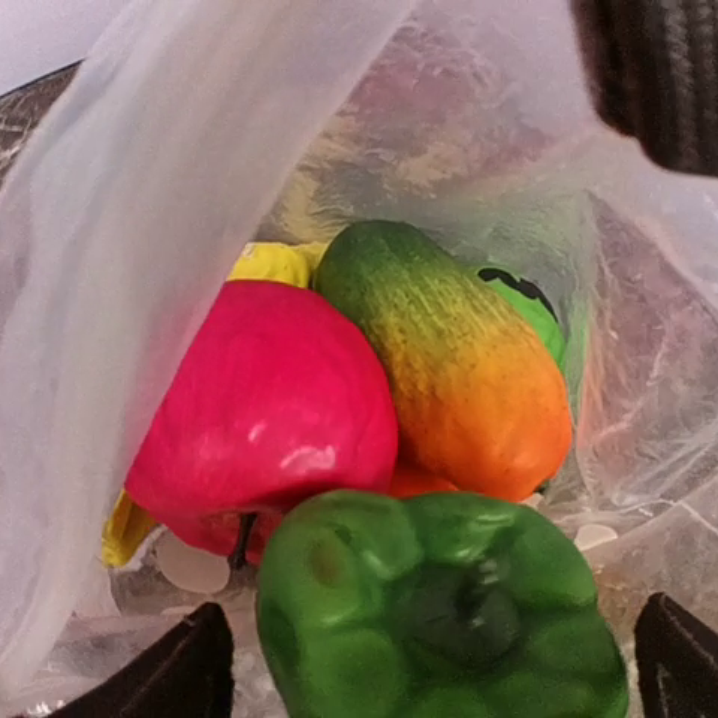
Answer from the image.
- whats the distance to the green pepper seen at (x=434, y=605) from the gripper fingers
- 13 mm
